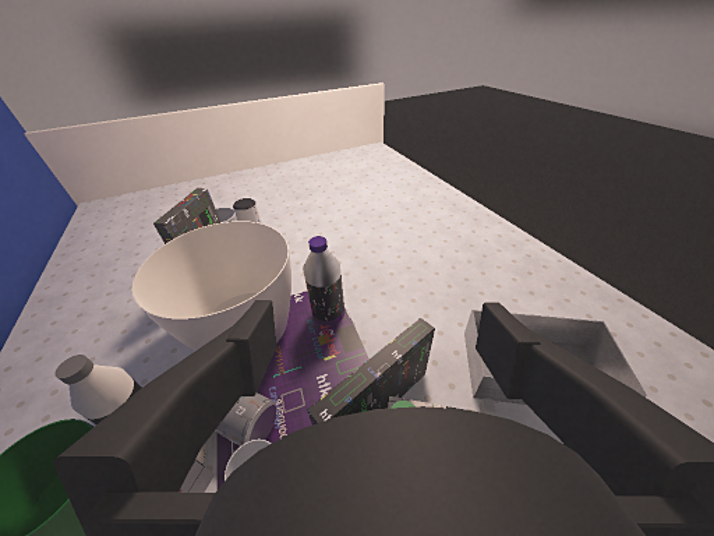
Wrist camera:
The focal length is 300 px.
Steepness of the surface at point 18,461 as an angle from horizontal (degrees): 88
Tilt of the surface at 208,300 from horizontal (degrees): 73
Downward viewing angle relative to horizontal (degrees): 41
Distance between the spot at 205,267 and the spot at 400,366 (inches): 16.8
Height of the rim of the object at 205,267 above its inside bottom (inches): 6.3
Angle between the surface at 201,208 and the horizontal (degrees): 90
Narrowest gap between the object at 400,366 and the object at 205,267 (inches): 6.4
